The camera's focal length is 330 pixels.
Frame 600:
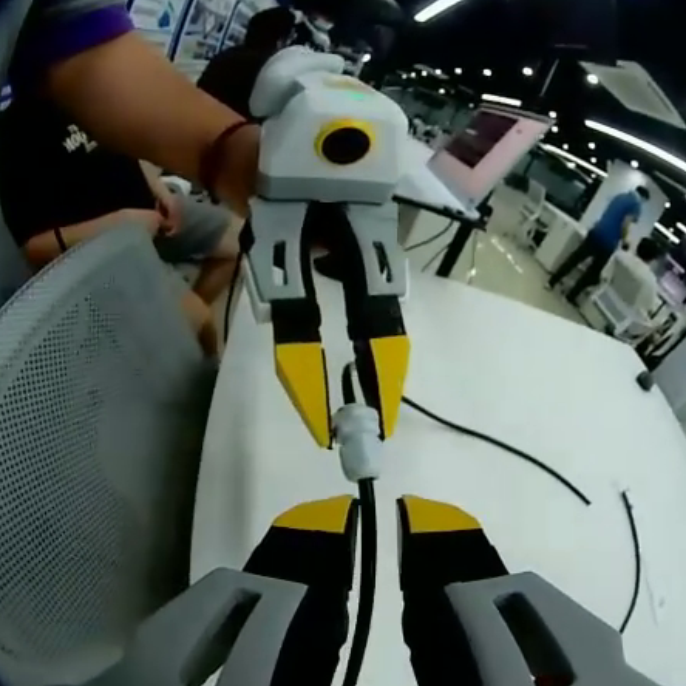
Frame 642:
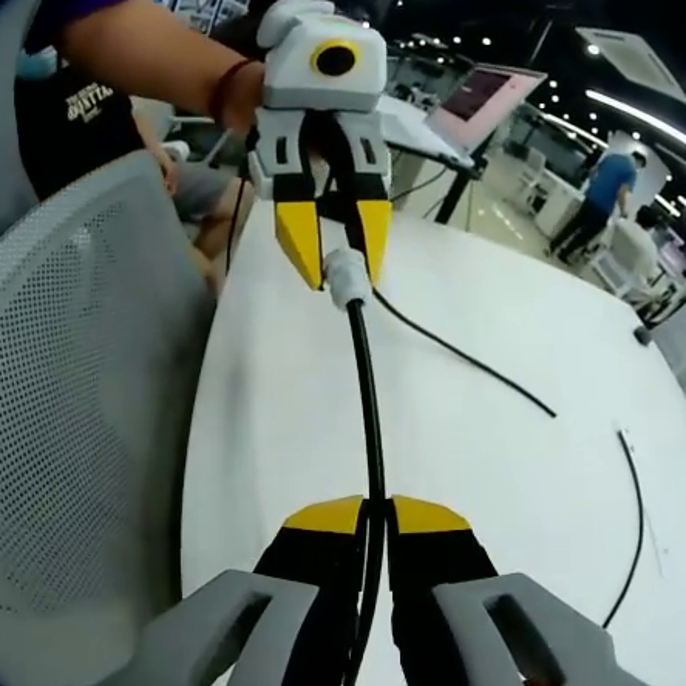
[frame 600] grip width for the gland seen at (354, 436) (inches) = 0.7
